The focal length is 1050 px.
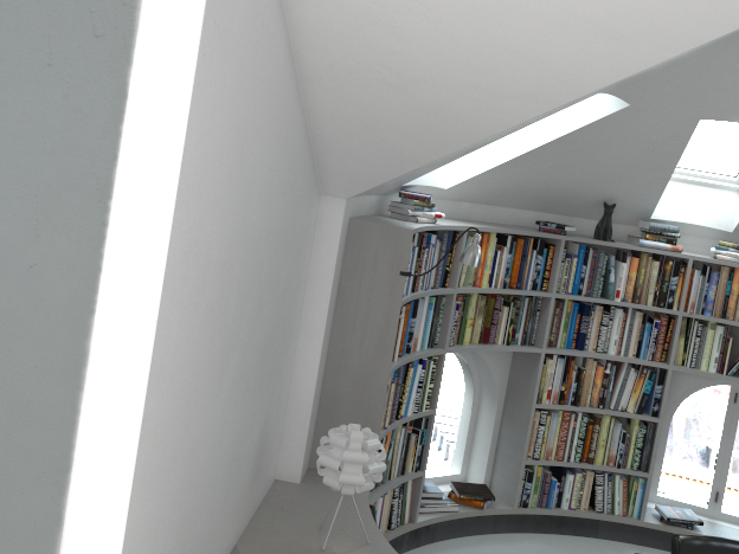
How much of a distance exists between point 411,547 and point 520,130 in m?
2.67

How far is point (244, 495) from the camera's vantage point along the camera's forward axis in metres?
4.59

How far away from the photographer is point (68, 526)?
2.80m

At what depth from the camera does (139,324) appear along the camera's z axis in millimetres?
2714

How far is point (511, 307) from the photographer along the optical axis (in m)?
6.92

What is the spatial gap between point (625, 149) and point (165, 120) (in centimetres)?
438

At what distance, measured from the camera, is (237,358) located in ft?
12.7

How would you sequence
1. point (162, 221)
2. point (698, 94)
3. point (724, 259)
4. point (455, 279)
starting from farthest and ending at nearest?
point (724, 259) > point (455, 279) > point (698, 94) > point (162, 221)

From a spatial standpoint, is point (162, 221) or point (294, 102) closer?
point (162, 221)

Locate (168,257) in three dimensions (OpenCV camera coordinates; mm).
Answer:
(-512, -51, 2703)

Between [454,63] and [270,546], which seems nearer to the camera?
[454,63]

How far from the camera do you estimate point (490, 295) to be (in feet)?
22.4

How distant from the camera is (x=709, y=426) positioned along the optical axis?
3135 centimetres

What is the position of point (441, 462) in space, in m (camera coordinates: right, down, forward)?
(1.95, 4.99, 28.72)

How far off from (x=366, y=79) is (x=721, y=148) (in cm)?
1688

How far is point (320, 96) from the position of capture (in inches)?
163

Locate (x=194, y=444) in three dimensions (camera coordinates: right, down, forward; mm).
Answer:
(-558, 534, 3422)

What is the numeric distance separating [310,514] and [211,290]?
2120 millimetres

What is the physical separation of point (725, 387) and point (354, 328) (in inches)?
1101

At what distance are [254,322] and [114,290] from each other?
1.38 m

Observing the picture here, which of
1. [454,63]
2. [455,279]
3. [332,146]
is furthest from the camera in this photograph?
[455,279]

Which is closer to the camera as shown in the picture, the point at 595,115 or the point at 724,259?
the point at 595,115

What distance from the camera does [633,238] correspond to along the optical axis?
23.8 ft
